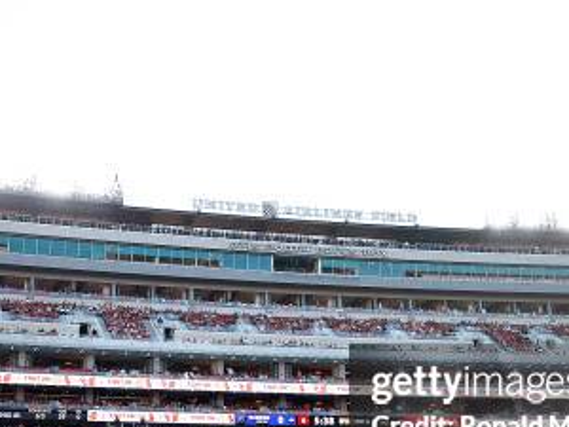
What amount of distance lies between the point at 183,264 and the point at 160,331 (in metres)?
8.17

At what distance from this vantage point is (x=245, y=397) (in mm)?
62542

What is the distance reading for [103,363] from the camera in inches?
2410

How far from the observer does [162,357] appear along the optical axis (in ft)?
201

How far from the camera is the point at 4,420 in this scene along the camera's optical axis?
51.0 metres

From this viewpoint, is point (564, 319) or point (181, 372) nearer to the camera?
point (181, 372)

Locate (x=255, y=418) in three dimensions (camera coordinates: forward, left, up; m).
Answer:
(58.37, 1.92, -13.39)

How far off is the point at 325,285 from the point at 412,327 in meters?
7.80

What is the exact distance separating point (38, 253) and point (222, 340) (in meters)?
15.0

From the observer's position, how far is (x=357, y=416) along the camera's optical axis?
61.2 meters

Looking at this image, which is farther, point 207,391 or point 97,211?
point 97,211

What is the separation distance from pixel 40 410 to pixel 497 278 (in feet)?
139

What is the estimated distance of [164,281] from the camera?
7101cm

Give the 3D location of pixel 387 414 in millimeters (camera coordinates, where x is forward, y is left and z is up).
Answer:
(58896, -6766, -13180)

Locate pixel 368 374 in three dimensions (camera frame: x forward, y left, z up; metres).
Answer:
(63.69, -5.96, -11.41)

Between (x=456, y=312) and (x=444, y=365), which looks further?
(x=456, y=312)

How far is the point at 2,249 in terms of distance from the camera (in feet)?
211

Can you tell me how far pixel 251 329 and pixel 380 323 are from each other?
11.6 m

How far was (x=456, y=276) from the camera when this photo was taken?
77.5 meters

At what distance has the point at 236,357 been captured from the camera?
6234 centimetres

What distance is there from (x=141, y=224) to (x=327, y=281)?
1595 centimetres
